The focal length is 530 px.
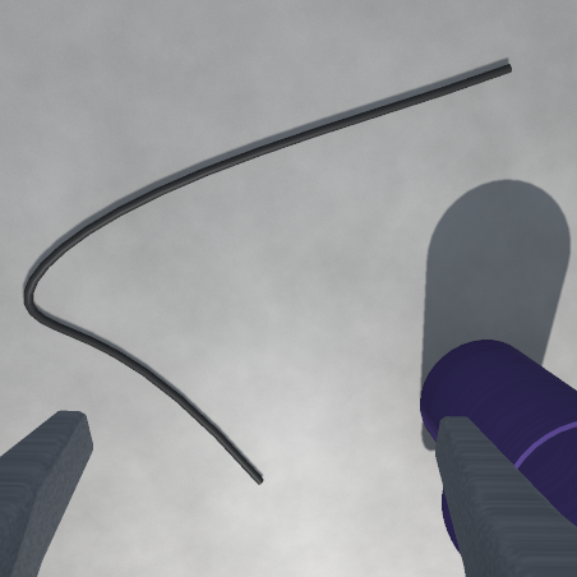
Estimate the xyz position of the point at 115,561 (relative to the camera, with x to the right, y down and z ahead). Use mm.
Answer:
(-122, 192, 376)

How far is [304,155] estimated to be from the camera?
1.047ft

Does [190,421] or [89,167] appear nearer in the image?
[89,167]

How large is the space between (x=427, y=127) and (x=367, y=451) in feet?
0.739

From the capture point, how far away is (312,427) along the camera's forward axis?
36.7 centimetres

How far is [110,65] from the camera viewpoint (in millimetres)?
296

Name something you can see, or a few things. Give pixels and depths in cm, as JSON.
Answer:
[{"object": "mug", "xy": [532, 411], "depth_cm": 27.2}]

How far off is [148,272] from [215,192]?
6.4 cm

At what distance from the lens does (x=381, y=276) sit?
34.4 cm

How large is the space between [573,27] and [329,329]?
0.241 metres

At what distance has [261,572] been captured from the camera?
0.393 metres

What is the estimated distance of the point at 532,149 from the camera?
0.334 m

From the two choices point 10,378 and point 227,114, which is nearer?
point 227,114

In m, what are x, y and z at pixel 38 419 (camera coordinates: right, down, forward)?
(-0.159, 0.084, 0.343)

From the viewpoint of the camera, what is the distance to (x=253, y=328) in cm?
34.4

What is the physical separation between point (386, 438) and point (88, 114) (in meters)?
0.285

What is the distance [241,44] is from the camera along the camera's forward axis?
30.0cm
